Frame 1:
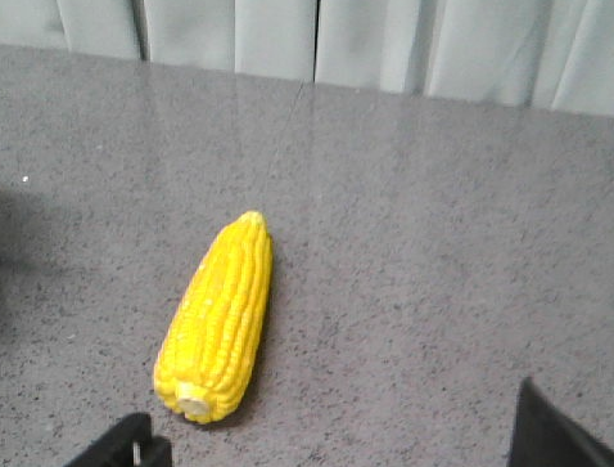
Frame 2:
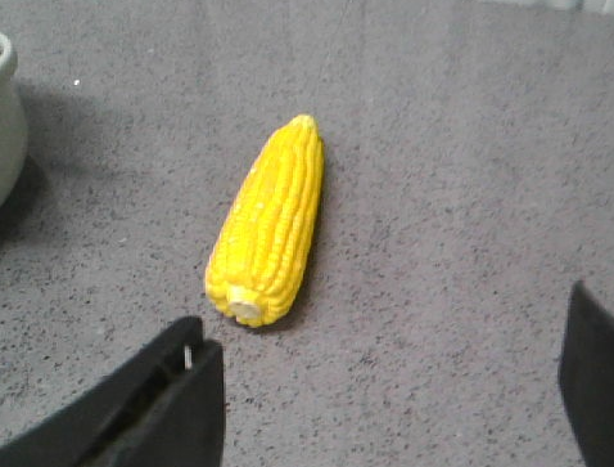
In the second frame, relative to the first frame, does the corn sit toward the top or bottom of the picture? top
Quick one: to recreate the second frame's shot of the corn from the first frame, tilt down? yes
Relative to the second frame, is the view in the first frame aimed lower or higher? higher
